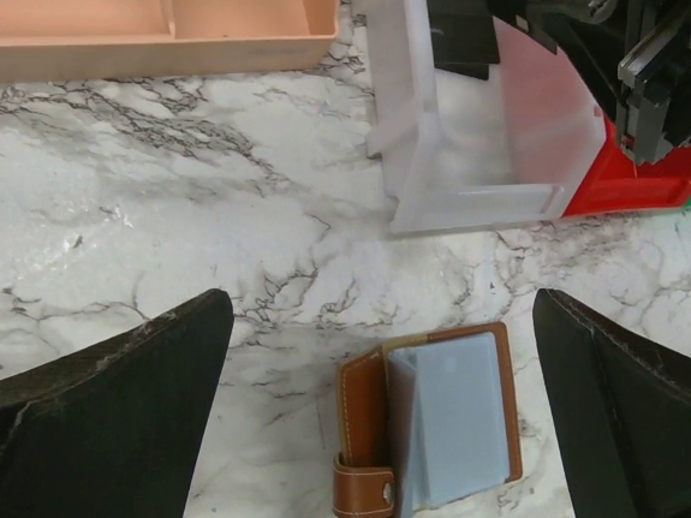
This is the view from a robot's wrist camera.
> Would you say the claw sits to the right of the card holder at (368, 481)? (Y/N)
Y
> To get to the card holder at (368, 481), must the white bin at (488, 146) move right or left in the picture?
left
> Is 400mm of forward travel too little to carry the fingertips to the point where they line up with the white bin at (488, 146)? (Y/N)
N
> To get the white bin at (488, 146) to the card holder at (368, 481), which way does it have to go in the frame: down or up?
down
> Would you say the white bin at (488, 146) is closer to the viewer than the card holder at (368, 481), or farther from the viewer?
farther
